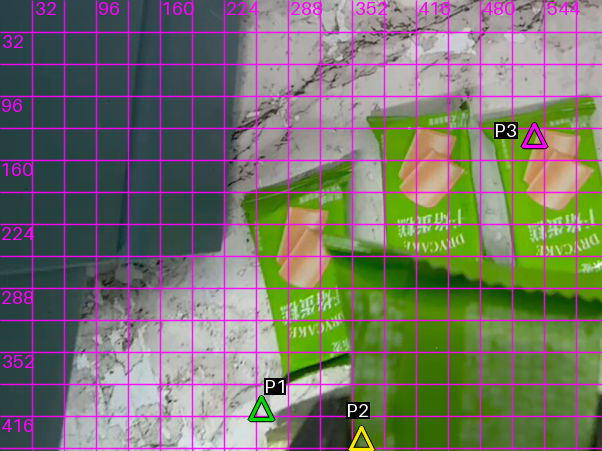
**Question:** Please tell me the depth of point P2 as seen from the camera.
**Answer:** 8.8 cm

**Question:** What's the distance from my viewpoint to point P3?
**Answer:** 22.6 cm

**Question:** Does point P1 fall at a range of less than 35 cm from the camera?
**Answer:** yep

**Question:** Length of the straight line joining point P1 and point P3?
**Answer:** 16.4 cm

